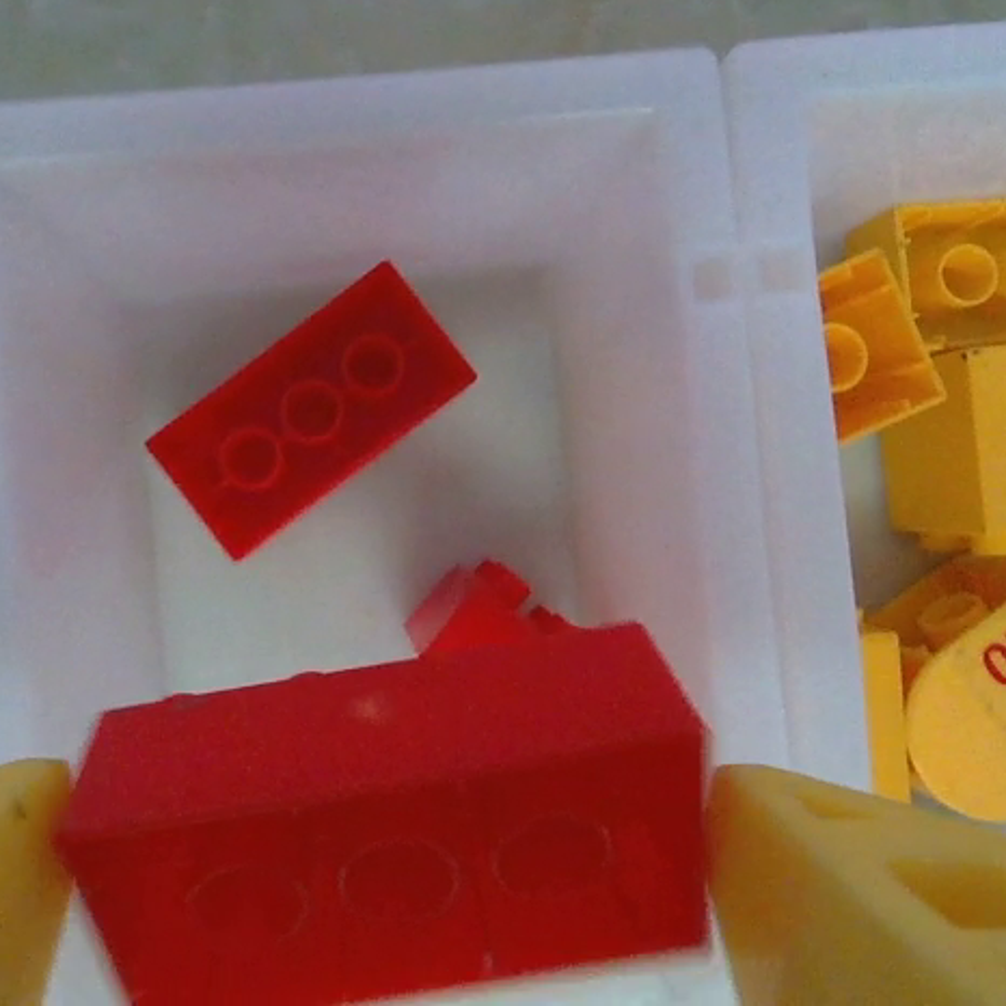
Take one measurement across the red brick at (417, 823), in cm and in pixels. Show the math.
Physical size ≈ 6.0 cm
Opposite edges: (76, 880), (702, 777)
Apparent size = √((702 - 76)² + (880 - 777)²) = 634 px
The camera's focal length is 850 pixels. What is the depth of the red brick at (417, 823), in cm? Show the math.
Distance = focal length × physical size / apparent size = 850 × 6.0 / 634 = 8.0 cm
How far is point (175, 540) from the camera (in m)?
0.198
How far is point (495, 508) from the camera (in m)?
0.200
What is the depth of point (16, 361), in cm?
12.9
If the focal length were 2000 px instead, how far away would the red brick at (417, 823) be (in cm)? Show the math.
Distance = focal length × physical size / apparent size = 2000 × 6.0 / 634 = 18.9 cm
